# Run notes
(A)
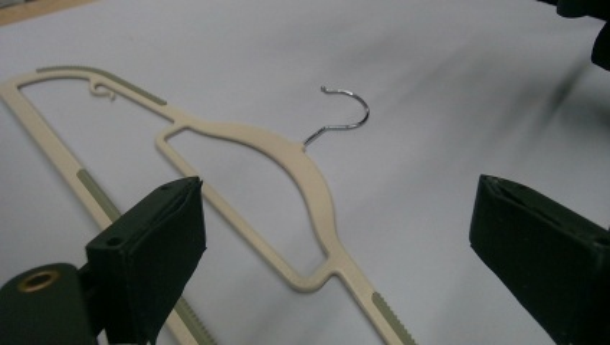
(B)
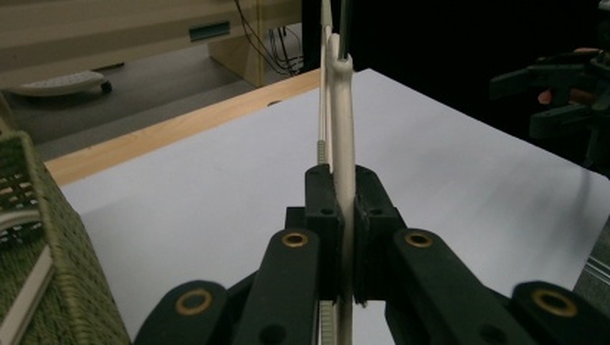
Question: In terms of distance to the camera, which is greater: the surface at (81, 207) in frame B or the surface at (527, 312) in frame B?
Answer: I'd go with the surface at (81, 207) in frame B.

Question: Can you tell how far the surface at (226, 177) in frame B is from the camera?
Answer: Its depth is about 43.3 cm.

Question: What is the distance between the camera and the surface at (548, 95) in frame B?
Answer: About 34.4 cm from the camera.

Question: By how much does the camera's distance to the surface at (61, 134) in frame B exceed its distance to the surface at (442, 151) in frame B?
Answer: 92.0 cm behind.

